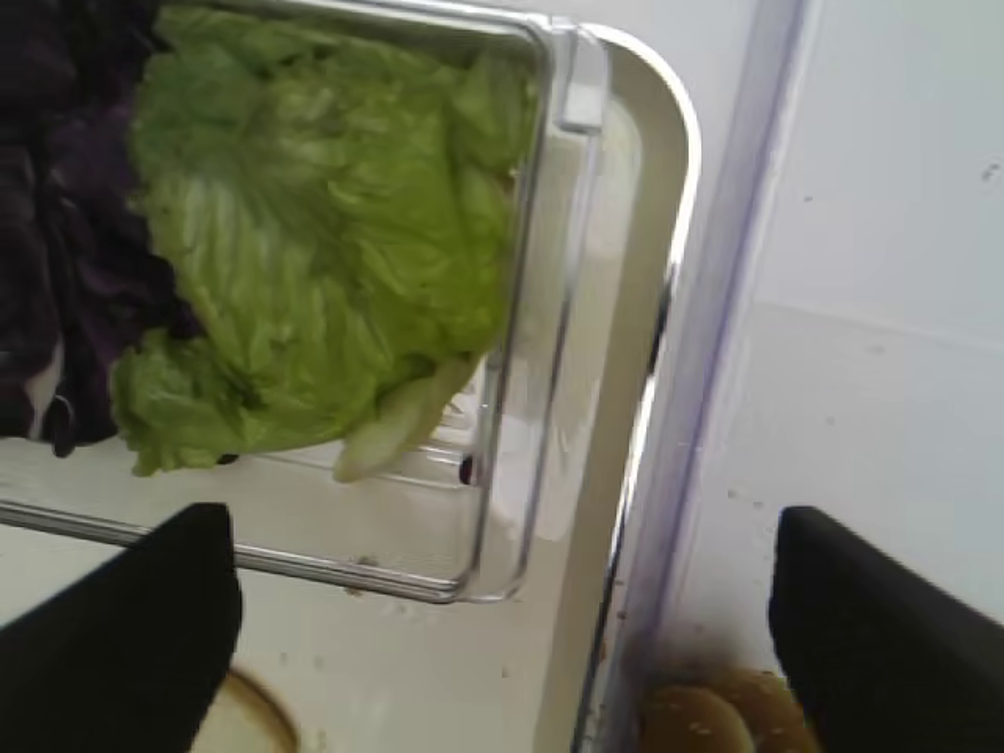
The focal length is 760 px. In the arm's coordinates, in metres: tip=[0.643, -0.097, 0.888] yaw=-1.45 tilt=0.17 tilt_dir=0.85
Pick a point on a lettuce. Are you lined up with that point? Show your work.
Lettuce: pixel (312, 265)
Spot straight below the gripper: (545, 374)
Offset right in the picture ≈ -0.058 m
Offset up in the picture ≈ 0.034 m
Picture right, in the arm's axes = (cos(yaw), sin(yaw)) = (cos(-1.45), sin(-1.45)) = (0.121, -0.993)
Picture up, in the arm's axes = (-sin(yaw), cos(yaw)) = (0.993, 0.121)
Move = offset right × picture right + offset up × picture up = -0.058 × (0.121, -0.993) + 0.034 × (0.993, 0.121) = (0.027, 0.062) m
Goal = tip + move = (0.643, -0.097) + (0.027, 0.062) = (0.670, -0.035) m
Distance to move = √(0.027² + 0.062²) = 0.068 m
Lined up (within 0.02 m)? 0.068 ≥ 0.02, so no
